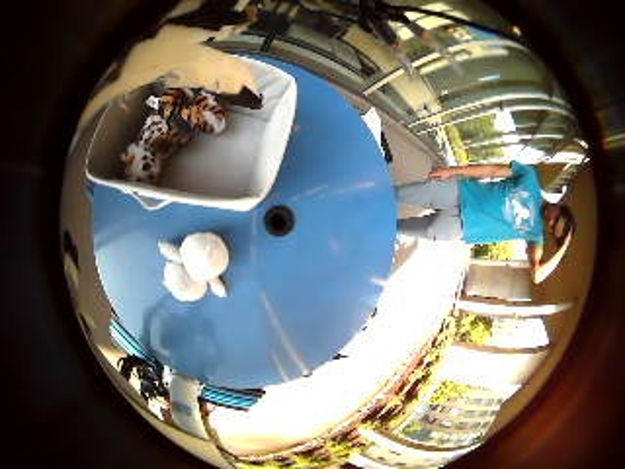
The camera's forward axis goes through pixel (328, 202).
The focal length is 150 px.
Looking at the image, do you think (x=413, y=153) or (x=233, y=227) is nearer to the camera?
(x=233, y=227)

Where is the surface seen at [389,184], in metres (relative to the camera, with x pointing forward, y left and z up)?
(0.580, -0.273, 0.133)

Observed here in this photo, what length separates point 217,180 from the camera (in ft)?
0.801

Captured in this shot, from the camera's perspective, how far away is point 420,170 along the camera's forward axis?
99.71 inches

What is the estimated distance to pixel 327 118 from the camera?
410 mm

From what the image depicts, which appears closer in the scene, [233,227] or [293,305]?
[233,227]

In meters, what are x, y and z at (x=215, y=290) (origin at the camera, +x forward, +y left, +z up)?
(0.223, 0.213, -0.144)

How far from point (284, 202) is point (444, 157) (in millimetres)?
5170

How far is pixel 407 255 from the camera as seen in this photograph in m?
2.211

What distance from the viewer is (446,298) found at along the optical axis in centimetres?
366.5

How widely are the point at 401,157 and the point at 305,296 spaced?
238.7 centimetres

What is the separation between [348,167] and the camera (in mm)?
452

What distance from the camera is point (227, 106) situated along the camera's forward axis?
9.30 inches

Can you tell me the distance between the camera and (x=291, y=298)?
336 mm

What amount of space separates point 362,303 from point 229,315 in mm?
432

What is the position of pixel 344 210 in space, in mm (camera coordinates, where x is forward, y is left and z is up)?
(438, -59, 18)

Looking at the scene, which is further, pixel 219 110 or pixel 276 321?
pixel 276 321

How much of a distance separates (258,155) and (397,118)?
7.656 ft

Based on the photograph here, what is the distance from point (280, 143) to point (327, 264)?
12.87 inches

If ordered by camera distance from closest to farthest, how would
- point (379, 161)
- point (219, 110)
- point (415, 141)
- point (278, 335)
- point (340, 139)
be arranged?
point (219, 110) < point (278, 335) < point (340, 139) < point (379, 161) < point (415, 141)

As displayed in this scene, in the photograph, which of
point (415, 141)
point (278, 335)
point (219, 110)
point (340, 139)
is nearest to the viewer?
point (219, 110)

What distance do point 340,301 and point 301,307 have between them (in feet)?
0.450

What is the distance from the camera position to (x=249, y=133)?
279mm
